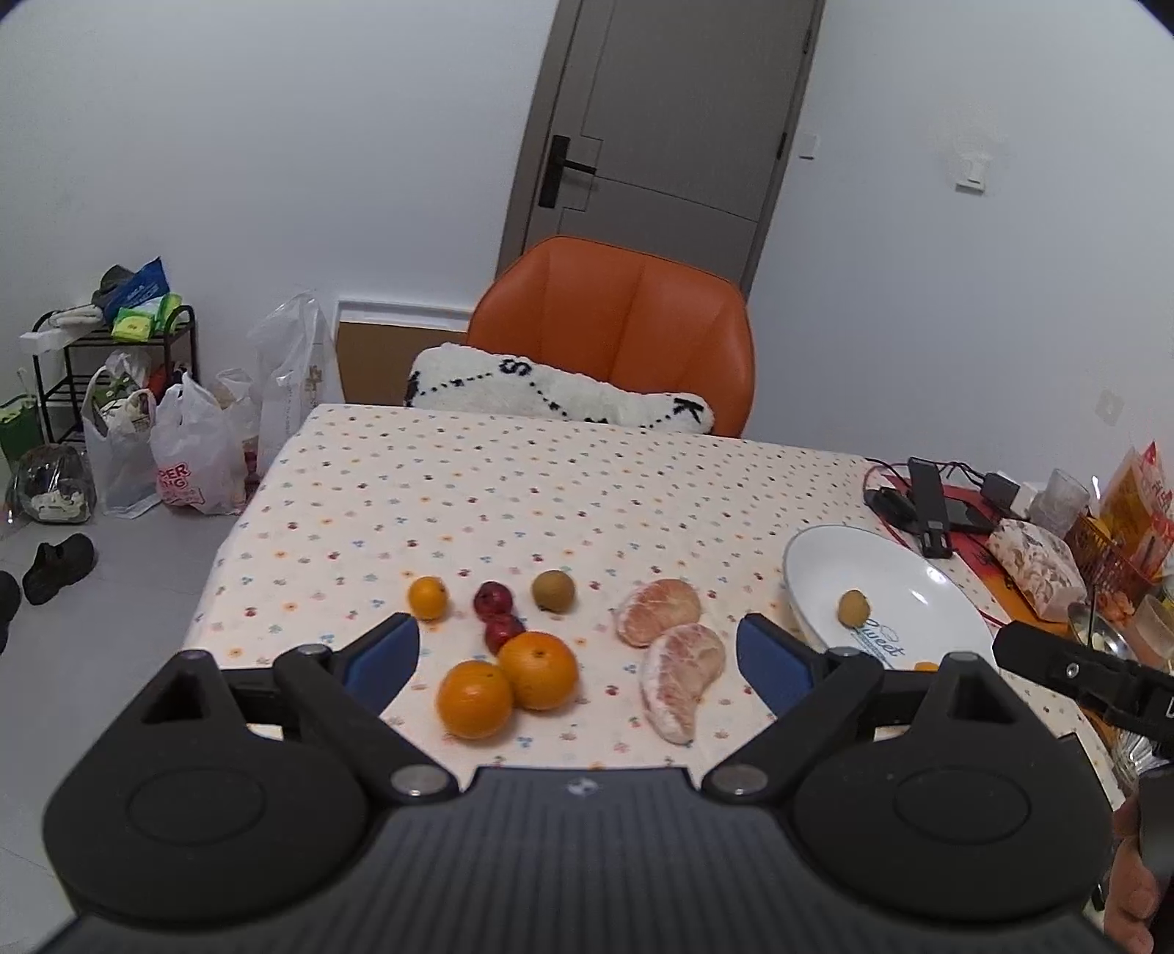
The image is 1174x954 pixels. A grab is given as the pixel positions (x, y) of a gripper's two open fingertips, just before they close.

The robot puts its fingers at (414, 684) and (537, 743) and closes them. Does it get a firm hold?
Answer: Yes

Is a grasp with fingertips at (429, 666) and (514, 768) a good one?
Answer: Yes

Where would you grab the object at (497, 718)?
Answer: [[425, 663], [527, 767]]

